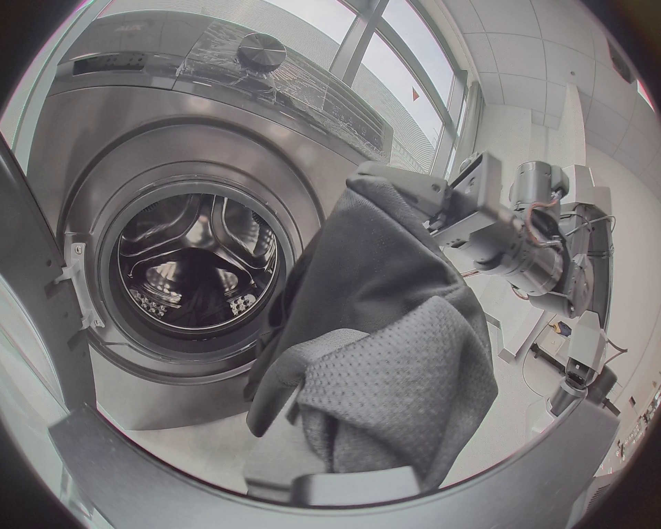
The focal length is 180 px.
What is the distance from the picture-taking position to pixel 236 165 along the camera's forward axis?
0.19 metres

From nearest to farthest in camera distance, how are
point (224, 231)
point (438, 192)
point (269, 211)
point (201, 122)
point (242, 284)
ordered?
point (438, 192), point (201, 122), point (269, 211), point (224, 231), point (242, 284)

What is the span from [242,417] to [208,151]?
654 mm

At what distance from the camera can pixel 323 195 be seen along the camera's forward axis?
11.14 inches

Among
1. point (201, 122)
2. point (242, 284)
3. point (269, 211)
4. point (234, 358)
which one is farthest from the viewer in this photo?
point (242, 284)

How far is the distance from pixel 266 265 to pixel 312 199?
16.04 inches

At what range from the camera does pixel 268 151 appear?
20.6 cm

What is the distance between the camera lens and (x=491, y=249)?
0.357ft

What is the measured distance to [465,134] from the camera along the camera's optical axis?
1511 millimetres

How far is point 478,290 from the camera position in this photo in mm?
1810

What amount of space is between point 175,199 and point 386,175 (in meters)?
0.49

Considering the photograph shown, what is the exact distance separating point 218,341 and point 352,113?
0.49 metres

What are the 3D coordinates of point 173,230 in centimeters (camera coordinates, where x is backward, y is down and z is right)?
(-36.9, -8.4, -40.9)

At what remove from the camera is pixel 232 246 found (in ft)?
1.66

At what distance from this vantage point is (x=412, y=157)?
1.39 meters

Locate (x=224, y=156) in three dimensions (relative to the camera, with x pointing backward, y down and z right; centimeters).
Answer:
(-18.0, -13.1, -13.0)

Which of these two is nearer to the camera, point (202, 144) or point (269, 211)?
point (202, 144)

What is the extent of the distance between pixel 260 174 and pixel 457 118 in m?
2.61

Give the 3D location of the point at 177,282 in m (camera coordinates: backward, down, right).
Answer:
(-0.442, 0.061, -0.469)

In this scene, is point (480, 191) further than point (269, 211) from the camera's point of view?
No

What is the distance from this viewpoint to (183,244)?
0.40m

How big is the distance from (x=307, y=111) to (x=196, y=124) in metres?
0.14

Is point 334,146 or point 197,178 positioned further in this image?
point 334,146
